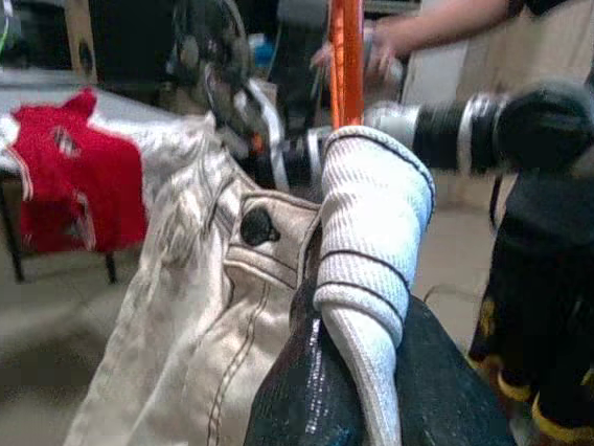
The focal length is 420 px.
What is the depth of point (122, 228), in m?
0.834
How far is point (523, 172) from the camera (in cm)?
34.6
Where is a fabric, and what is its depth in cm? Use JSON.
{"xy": [82, 175], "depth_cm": 76.3}
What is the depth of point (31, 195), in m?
0.693
